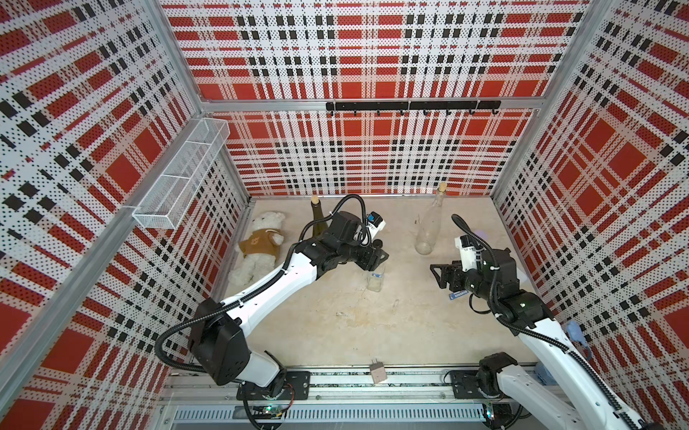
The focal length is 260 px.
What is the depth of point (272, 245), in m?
0.968
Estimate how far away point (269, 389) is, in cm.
64.5
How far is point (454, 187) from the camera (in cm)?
126.2
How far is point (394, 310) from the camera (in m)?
0.896
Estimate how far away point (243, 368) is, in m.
0.468
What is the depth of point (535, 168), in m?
0.999
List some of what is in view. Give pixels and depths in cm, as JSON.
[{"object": "small beige plug adapter", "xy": [378, 373], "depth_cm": 75.3}, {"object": "white teddy bear brown shirt", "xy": [259, 251], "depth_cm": 97.2}]
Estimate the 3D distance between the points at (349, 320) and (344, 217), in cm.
43.7
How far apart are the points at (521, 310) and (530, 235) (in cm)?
63.9
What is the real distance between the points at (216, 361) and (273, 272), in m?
0.166
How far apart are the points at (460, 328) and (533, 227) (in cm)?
49.6
